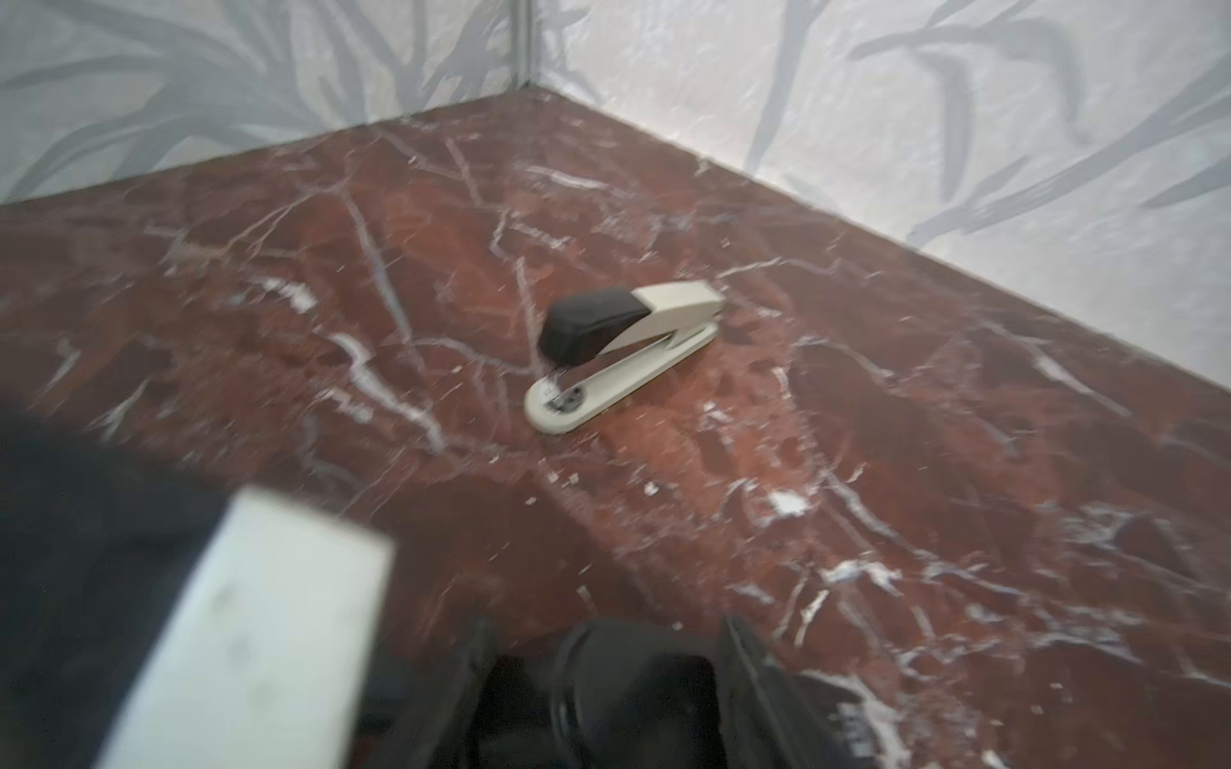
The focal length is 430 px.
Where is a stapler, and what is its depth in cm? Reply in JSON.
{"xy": [600, 322], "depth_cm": 21.8}
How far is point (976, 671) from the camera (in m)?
0.20
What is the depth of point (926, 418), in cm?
29.9
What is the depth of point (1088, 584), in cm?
23.4
